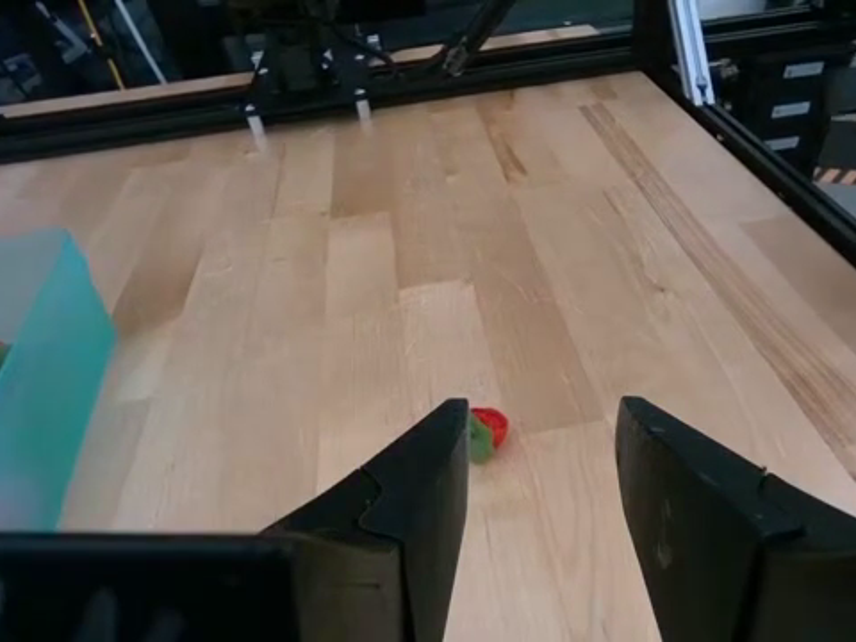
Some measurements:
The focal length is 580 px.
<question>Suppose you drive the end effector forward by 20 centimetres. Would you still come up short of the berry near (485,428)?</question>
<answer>No</answer>
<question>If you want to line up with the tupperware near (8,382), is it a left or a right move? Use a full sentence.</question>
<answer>For alignment with the tupperware near (8,382), the direction of travel is left.</answer>
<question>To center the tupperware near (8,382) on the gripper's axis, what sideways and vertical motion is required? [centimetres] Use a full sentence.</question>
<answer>Move the gripper 21.9 centimetres to the left and 5.1 centimetres down.</answer>
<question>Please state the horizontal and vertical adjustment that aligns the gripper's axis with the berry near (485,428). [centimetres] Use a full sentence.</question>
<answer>The gripper should go 1.4 centimetres to the left and 7.7 centimetres down.</answer>
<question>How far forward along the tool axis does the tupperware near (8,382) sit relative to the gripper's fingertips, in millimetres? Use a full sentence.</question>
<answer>Moving straight along its axis, the tool tip reaches the level of the tupperware near (8,382) after 125 millimetres.</answer>
